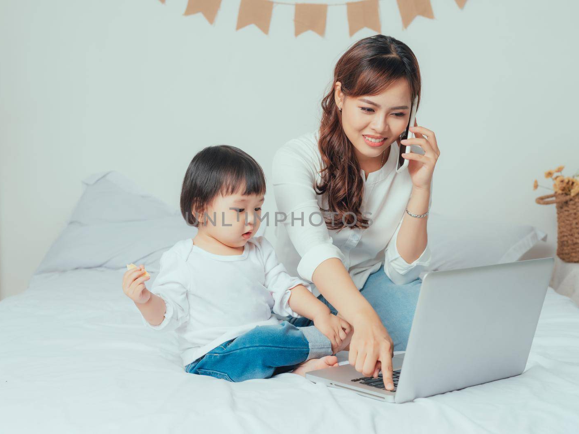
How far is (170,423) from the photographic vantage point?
73 cm

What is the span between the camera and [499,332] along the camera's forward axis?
0.87m

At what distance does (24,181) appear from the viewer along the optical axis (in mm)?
2462

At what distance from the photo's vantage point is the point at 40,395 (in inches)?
33.2

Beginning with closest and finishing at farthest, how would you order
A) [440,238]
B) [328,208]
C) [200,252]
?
1. [200,252]
2. [328,208]
3. [440,238]

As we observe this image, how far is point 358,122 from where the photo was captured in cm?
120

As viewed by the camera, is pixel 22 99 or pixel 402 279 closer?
pixel 402 279

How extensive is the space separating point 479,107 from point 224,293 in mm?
1762

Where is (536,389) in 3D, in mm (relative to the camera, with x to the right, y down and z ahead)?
(382, 267, 881)

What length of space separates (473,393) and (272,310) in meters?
0.50

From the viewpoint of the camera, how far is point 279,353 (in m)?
1.01

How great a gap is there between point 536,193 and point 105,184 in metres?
1.89

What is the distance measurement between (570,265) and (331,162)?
141 cm

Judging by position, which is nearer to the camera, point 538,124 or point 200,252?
point 200,252

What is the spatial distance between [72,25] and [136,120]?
1.59 feet

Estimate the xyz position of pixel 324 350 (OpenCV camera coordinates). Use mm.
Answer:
(66, 256, 1082)

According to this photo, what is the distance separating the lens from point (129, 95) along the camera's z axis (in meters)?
2.45

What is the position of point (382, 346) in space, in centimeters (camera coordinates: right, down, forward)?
(14, 20, 85)

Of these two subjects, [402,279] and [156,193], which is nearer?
[402,279]

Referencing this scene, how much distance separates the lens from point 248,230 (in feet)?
3.74

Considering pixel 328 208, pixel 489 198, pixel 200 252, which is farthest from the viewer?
pixel 489 198

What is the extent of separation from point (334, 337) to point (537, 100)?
1.86m

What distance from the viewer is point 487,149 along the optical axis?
2487 millimetres
